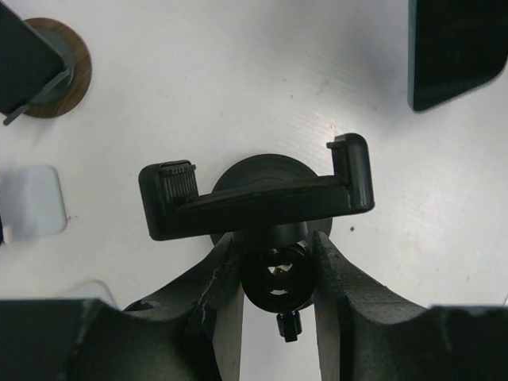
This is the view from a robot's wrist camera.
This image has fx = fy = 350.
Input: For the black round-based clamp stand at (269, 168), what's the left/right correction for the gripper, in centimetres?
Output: Left 1.3 centimetres
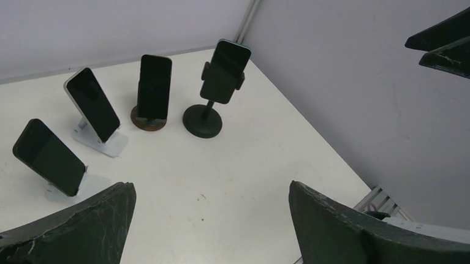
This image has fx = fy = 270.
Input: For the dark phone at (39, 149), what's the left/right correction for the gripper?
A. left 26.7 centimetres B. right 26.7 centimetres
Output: A. left 26.7 centimetres
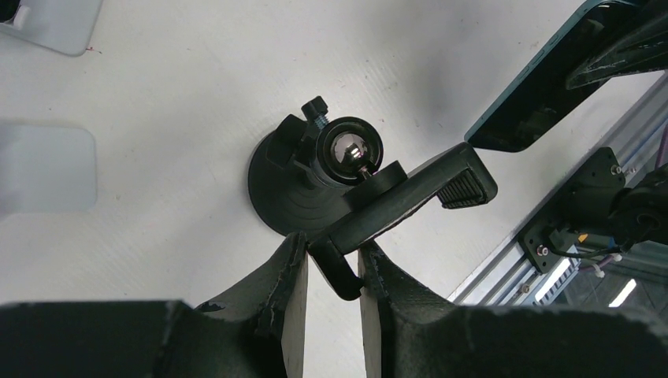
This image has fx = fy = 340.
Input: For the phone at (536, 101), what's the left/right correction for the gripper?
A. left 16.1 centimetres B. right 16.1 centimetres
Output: B. right 16.1 centimetres
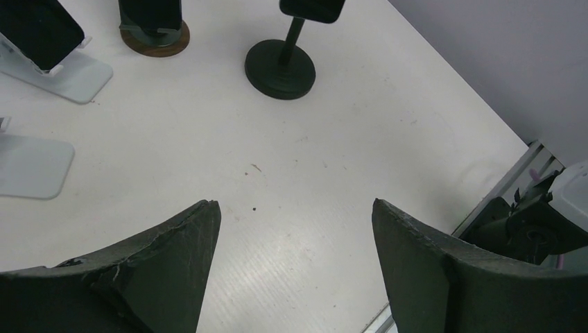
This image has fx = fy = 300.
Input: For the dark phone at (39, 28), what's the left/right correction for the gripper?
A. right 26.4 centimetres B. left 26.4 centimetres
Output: B. left 26.4 centimetres
